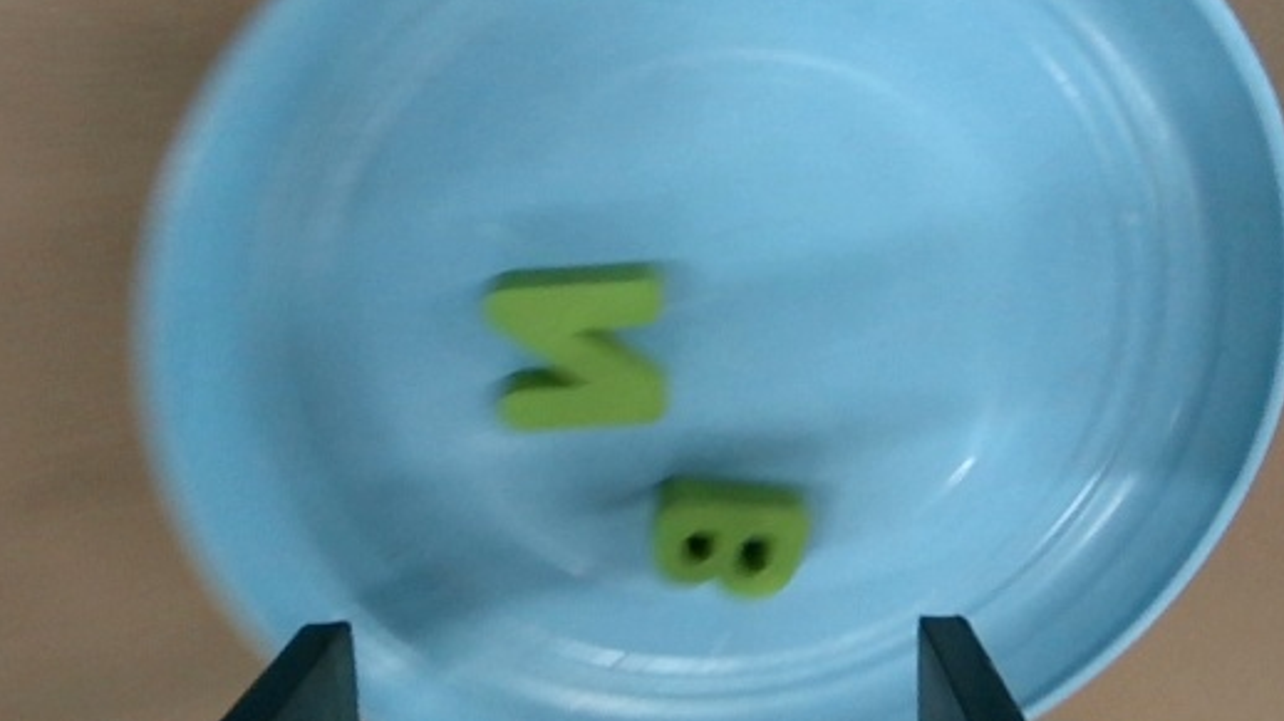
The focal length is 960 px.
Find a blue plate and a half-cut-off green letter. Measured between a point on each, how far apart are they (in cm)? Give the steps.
Blue plate: pixel (819, 48), depth ≈ 16.4 cm
Half-cut-off green letter: pixel (558, 313), depth ≈ 17.2 cm
Gap in the image plane ≈ 6.4 cm
Depth gap = 17.2 - 16.4 = 0.8 cm
Total distance = sqrt(gap in the image plane^2 + depth gap^2) = sqrt(6.4^2 + 0.8^2) = 6.4 cm
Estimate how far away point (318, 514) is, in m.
0.177
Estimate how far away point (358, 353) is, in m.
0.173
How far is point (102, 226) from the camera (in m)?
0.168
